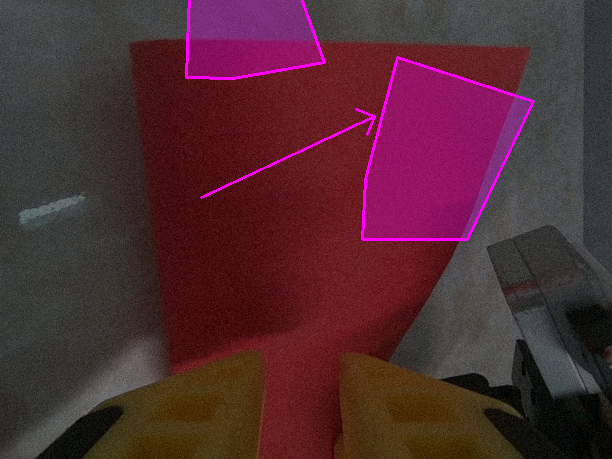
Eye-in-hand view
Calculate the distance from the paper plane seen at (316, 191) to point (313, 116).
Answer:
Around 0.020 m.
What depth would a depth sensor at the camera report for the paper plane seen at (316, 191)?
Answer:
Around 0.105 m.
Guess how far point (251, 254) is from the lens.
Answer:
Around 0.097 m.
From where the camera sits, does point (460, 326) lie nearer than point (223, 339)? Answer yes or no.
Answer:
No.
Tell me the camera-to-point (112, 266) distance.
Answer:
Around 0.097 m.
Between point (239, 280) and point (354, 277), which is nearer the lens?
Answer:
Point (239, 280).
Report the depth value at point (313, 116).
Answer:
Around 0.101 m.
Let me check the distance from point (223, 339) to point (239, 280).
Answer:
Around 0.018 m.
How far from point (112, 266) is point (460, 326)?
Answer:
Around 0.223 m.
